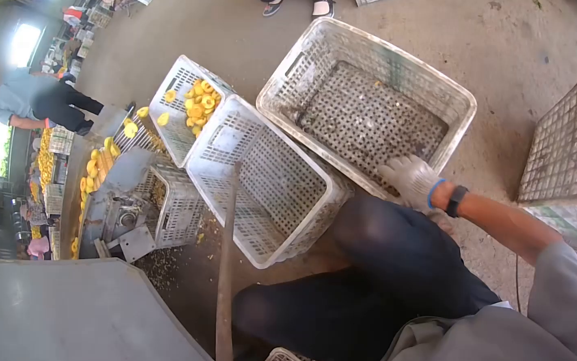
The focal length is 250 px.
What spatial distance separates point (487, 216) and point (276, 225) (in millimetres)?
770

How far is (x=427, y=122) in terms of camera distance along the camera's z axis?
745 millimetres

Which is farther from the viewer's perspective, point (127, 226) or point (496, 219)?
point (127, 226)

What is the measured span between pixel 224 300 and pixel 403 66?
709 mm

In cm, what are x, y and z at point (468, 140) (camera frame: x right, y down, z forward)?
(62.3, -13.8, 69.3)

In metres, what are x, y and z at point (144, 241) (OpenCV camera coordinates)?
(-0.592, 0.249, 0.881)

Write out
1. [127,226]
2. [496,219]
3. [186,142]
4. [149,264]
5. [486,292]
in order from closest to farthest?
[496,219] → [486,292] → [127,226] → [186,142] → [149,264]

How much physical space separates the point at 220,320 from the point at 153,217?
1.153m

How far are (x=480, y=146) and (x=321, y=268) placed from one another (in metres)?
0.720

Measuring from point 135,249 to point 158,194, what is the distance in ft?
2.036

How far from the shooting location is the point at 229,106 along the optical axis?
33.93 inches

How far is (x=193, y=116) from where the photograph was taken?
1202mm

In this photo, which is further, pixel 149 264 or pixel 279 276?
pixel 149 264

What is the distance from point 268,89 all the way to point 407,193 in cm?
47.9

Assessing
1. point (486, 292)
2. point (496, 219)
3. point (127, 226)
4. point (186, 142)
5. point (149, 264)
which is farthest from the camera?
point (149, 264)

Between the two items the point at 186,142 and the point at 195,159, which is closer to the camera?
the point at 195,159

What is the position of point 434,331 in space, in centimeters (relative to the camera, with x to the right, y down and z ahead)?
(27.4, 29.6, 35.5)

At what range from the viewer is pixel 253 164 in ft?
3.511

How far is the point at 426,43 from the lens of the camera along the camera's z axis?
0.777 m

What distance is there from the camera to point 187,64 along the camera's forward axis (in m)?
1.131

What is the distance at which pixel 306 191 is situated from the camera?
94.4cm

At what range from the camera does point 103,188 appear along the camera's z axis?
75.9 centimetres

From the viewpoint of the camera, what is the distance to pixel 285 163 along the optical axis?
3.275 ft
